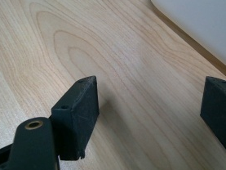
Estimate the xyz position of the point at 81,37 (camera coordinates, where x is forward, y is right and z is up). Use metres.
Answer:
(0.138, -0.024, 0.036)

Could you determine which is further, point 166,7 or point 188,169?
point 166,7

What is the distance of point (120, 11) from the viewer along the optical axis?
147 millimetres

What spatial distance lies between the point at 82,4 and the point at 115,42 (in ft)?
0.174

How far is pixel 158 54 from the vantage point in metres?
0.123

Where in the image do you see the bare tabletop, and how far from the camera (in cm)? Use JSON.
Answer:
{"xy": [45, 37], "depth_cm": 14.1}

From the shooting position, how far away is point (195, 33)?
0.108 m

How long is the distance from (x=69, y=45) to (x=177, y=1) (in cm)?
8.1

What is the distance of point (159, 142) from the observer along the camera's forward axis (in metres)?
0.095

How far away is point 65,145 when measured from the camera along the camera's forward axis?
0.212ft

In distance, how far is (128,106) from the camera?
0.352 ft

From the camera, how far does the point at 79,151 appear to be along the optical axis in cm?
6.5

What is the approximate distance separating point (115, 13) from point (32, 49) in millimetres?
70

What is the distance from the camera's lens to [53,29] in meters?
0.145

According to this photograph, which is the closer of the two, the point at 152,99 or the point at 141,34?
the point at 152,99

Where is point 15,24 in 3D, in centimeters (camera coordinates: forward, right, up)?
(15.1, -7.6, 4.8)

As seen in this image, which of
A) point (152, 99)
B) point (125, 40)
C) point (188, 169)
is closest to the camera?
point (188, 169)

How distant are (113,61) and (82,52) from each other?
24mm
